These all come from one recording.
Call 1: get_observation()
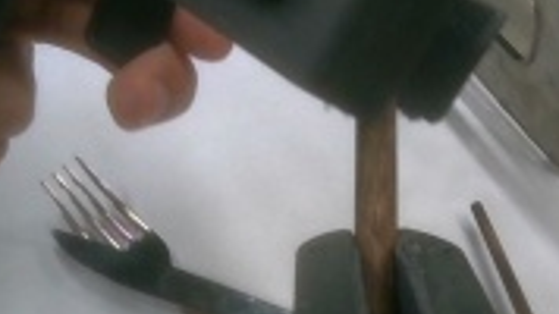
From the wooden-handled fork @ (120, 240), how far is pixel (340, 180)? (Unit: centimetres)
approx 9.0cm
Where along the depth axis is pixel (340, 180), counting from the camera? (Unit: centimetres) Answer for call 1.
Depth: 27.8cm.
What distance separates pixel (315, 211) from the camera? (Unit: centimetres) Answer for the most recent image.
That's 26.9cm.
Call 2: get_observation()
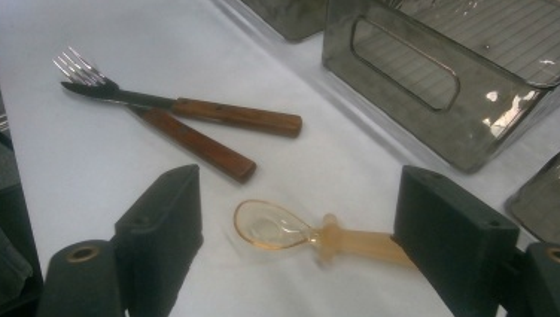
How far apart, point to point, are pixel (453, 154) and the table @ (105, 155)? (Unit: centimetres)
23.8cm or so.
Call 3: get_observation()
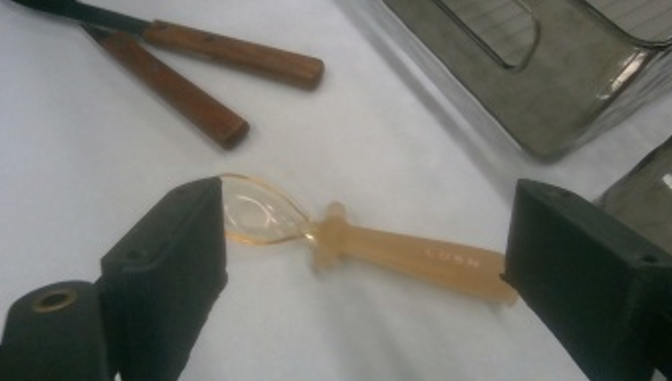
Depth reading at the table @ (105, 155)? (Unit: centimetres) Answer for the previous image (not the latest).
22.8cm from the camera.
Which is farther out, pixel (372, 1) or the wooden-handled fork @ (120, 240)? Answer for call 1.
It's the wooden-handled fork @ (120, 240).
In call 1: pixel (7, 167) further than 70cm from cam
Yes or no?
no
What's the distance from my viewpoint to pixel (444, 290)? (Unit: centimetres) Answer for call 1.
I'd estimate 7.9cm.
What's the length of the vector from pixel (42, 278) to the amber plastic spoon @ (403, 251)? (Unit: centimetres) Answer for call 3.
Roughly 14.7cm in a straight line.
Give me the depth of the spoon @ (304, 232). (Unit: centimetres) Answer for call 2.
Roughly 19.2cm from the viewpoint.
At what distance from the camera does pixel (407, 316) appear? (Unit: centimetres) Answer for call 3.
Its depth is about 17.1cm.
